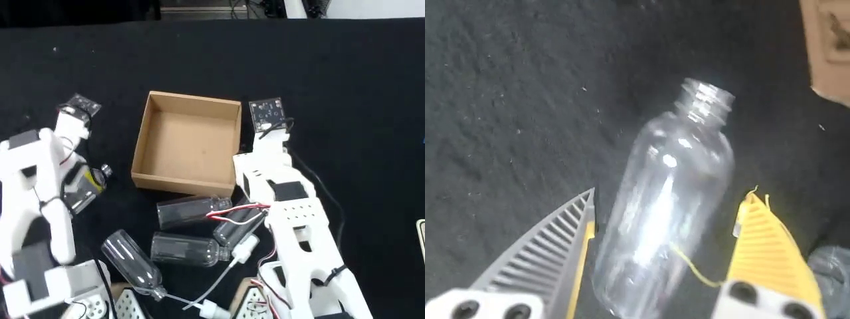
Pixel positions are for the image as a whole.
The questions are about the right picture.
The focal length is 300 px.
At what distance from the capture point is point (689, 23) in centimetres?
13.3

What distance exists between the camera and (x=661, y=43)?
136mm

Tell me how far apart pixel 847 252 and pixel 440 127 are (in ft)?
0.721

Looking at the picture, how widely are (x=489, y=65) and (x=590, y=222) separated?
0.302 ft

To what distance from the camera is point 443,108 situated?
15.5cm

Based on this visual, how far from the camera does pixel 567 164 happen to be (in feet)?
0.518

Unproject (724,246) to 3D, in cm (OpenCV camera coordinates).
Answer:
(5.2, 5.0, 16.6)

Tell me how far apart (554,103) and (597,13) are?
1.81 inches

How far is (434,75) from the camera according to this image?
151mm

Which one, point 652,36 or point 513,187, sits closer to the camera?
point 652,36

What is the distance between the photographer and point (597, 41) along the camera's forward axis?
13.8 centimetres

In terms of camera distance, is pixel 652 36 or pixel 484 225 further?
pixel 484 225

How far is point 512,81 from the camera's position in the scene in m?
0.147

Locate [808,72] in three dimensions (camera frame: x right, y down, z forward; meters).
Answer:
(0.079, -0.036, 0.134)

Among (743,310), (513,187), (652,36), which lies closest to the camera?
(743,310)

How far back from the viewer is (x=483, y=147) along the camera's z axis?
0.159 meters
